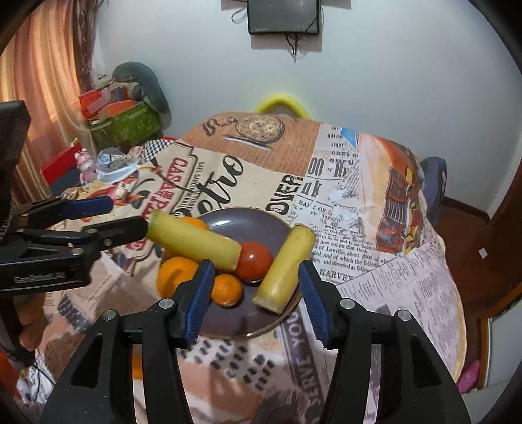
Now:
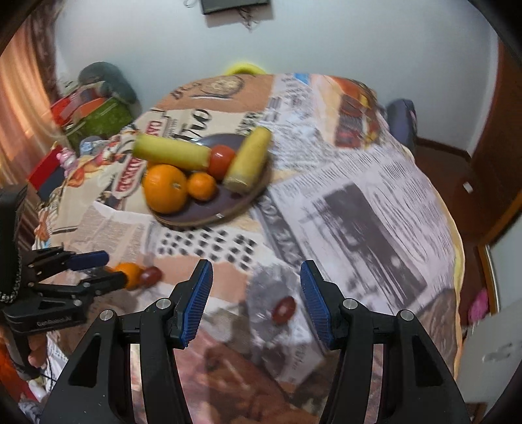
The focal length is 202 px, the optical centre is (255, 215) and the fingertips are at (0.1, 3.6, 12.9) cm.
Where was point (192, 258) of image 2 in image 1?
[206, 369]
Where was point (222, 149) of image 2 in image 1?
[253, 248]
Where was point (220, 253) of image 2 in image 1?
[236, 371]
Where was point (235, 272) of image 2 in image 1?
[248, 393]
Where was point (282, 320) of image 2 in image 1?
out of view
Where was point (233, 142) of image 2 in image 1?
[267, 230]
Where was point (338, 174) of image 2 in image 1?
[373, 291]
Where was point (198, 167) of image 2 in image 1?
[224, 268]
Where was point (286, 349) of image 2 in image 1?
out of view
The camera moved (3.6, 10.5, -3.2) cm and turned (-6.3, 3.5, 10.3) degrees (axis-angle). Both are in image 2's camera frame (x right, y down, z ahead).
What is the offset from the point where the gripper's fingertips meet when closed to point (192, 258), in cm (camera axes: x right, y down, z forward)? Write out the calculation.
Match in image 1: (206, 369)
Lens distortion: too large to triangulate
Estimated depth ≈ 21.2 cm
Right of the camera ≈ -6.9 cm
Down from the camera ≈ 4.7 cm
Offset = (right, down, depth) - fingertips = (-6.9, 4.7, 21.2) - (0.1, 3.6, 12.9) = (-7.0, 1.1, 8.3) cm
If I closed now, would that point be between the fingertips? no
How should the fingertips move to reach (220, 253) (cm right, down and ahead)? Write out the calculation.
Match in image 1: (236, 371)
Lens distortion: too large to triangulate
Estimated depth ≈ 21.3 cm
Right of the camera = (x - centre x) * depth / focal length = (220 - 255) * 21.3 / 202 = -3.7 cm
Down from the camera = (y - centre y) * depth / focal length = (253 - 215) * 21.3 / 202 = 4.0 cm
Offset = (right, down, depth) - fingertips = (-3.7, 4.0, 21.3) - (0.1, 3.6, 12.9) = (-3.8, 0.4, 8.4) cm
If I closed now, would that point be between the fingertips? no
